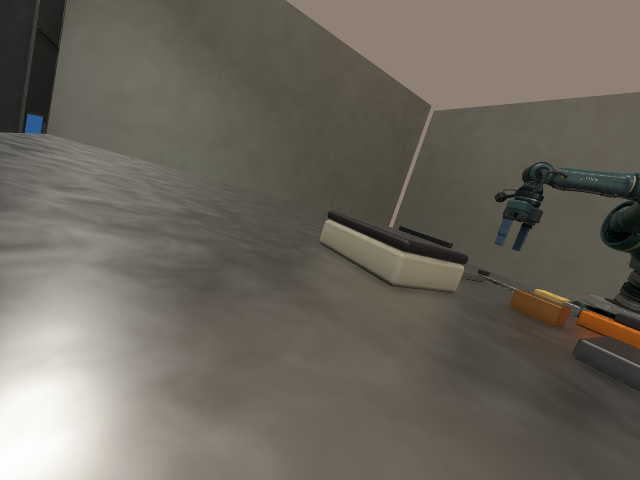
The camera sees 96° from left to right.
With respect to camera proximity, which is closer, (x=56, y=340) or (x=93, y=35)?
(x=56, y=340)

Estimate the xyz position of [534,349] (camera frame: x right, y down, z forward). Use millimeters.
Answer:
(233, 119, 312)

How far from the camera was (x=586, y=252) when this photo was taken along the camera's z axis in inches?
139.47

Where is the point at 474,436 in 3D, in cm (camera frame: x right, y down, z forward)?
(7.6, 9.7, 14.2)

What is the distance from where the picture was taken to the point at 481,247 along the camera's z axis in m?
4.582

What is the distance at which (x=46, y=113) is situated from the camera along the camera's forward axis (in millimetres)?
2584

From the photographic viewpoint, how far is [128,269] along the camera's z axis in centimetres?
20.1

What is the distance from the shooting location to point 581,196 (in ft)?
12.046

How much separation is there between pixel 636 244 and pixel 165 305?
1369 millimetres

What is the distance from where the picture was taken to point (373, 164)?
5.291m

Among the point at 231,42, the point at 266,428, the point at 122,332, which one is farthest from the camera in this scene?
the point at 231,42

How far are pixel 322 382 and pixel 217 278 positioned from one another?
0.129 m

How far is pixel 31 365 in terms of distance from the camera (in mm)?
104

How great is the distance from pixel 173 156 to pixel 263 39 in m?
1.938

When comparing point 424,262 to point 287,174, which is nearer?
point 424,262

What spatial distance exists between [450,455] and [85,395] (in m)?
0.146

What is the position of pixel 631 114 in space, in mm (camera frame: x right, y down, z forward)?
(3713, -1496, 3419)

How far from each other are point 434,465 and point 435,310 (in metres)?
0.243

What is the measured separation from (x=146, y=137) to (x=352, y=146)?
3.066 m

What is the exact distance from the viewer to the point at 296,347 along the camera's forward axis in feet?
0.559

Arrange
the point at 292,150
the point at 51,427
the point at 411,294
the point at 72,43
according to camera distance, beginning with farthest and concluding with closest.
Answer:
the point at 292,150 > the point at 72,43 > the point at 411,294 > the point at 51,427

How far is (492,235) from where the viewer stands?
14.686 ft

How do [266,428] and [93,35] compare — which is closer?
[266,428]
